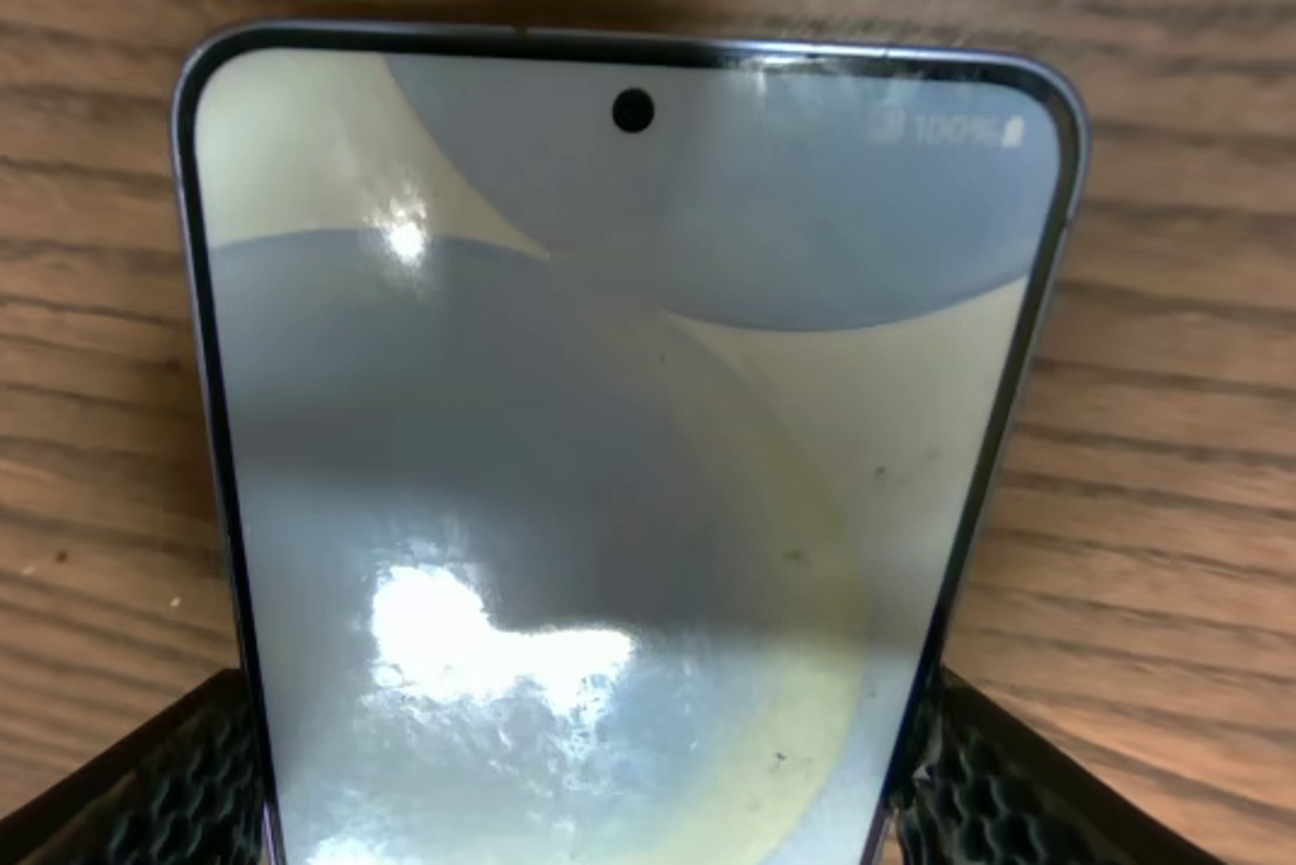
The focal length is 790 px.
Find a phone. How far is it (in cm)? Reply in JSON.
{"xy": [623, 277], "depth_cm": 7.0}
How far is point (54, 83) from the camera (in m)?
0.076
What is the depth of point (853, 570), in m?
0.081
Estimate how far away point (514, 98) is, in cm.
6.4
